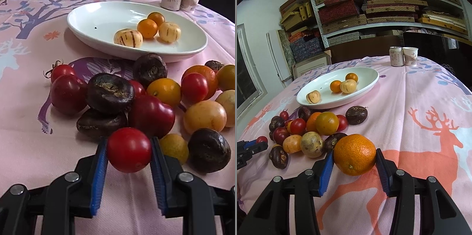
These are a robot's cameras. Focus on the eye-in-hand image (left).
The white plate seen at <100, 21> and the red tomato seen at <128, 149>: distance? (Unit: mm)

~311 millimeters

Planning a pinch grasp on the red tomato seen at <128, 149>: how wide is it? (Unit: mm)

My estimate is 28 millimeters.

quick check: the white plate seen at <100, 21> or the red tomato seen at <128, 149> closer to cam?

Pretty sure it's the red tomato.

